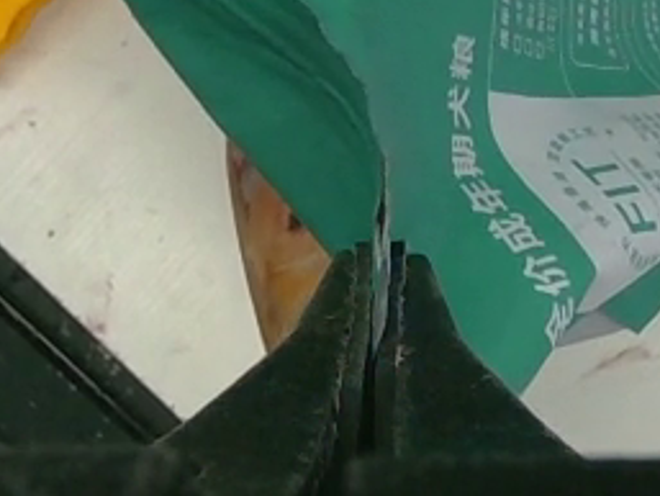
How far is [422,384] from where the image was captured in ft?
0.32

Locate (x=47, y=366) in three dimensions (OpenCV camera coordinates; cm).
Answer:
(-13.2, 5.4, 49.9)

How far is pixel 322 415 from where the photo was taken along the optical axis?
9.0 centimetres

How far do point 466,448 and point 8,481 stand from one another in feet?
0.17

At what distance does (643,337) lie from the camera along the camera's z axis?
17.71 inches

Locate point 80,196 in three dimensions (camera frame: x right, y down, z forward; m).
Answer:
(-0.117, -0.026, 0.494)

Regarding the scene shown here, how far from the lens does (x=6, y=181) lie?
0.50 meters

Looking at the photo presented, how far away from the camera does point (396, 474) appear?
3.5 cm

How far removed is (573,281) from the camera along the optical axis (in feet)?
0.57

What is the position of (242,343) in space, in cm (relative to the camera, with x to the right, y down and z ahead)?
(-3.9, 4.3, 48.2)

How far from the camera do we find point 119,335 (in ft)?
1.61

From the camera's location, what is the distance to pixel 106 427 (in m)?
0.49

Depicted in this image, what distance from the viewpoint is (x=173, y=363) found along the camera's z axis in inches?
19.19
